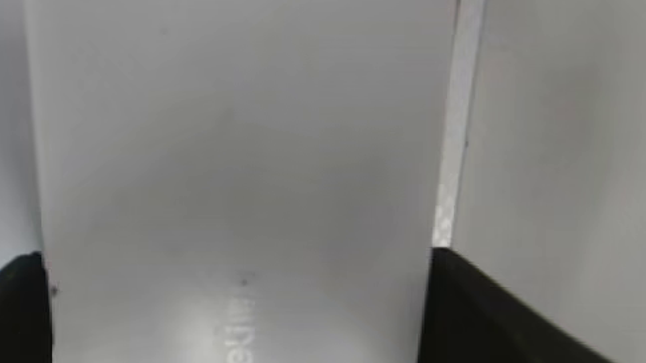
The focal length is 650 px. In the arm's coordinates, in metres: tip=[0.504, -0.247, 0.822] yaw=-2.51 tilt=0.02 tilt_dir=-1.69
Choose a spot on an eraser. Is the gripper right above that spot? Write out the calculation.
Eraser: pixel (234, 171)
Going straight down, the gripper lands at: (230, 297)
Error right in the image ≈ 0.000 m
Error up in the image ≈ 0.029 m
Image right, in the arm's axes = (cos(yaw), sin(yaw)) = (cos(-2.51), sin(-2.51)) = (-0.807, -0.590)
Image up, in the arm's axes = (-sin(yaw), cos(yaw)) = (0.590, -0.807)
Move = error right × image right + error up × image up = 0.000 × (-0.807, -0.590) + 0.029 × (0.590, -0.807) = (0.017, -0.023) m
Goal = tip + move = (0.504, -0.247) + (0.017, -0.023) = (0.521, -0.270) m
Distance to move = √(0.017² + (-0.023)²) = 0.029 m
Lined up (within 0.02 m)? 0.029 ≥ 0.02, so no
